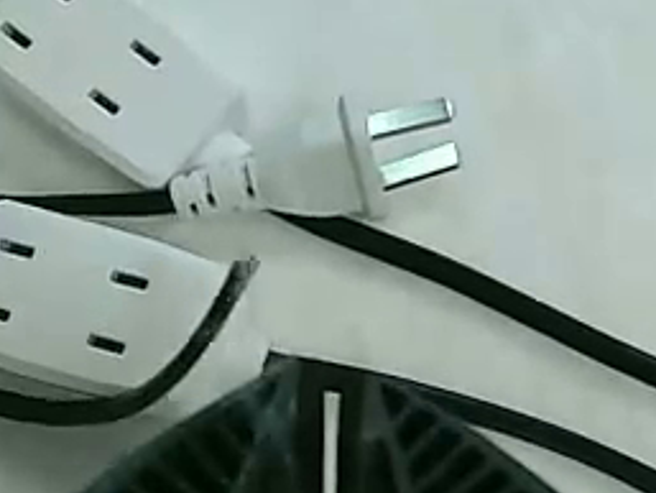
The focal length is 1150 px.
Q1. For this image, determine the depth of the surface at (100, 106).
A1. 22.3cm

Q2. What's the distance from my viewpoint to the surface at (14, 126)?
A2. 24.4cm

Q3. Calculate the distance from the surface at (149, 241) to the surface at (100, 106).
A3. 2.8cm

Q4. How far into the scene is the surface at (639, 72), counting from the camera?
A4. 22.6cm

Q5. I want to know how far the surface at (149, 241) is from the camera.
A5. 21.7cm

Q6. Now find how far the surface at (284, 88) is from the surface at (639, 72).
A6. 7.2cm

